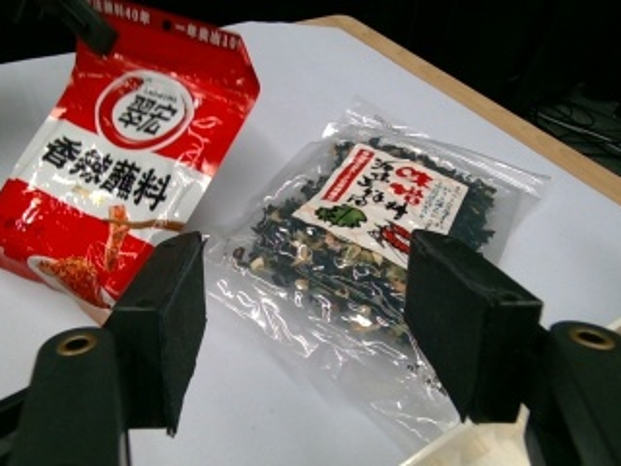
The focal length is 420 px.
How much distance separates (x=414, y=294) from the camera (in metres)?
0.10

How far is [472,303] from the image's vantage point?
0.251 feet

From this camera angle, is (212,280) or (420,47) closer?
(212,280)

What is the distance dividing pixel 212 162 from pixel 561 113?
6.435 ft

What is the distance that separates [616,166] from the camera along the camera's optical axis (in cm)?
161.4

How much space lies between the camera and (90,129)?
0.28m

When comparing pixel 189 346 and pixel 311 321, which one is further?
pixel 311 321

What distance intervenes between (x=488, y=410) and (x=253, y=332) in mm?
198

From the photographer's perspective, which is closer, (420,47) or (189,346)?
(189,346)

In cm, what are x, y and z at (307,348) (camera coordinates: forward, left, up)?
(24.8, 0.2, -6.8)

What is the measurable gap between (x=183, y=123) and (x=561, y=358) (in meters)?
0.26

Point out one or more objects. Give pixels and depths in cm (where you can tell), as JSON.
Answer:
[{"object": "red packet", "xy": [113, 164], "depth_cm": 27.0}, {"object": "clear packet", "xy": [365, 222]}]

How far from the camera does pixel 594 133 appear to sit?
5.754ft

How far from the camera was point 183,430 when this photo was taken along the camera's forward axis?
21.8 cm

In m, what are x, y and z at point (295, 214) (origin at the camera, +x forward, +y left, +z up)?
(0.304, 0.011, 0.013)

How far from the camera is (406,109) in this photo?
460 mm

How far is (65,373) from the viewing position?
0.06 meters

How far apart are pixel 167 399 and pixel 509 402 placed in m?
0.06
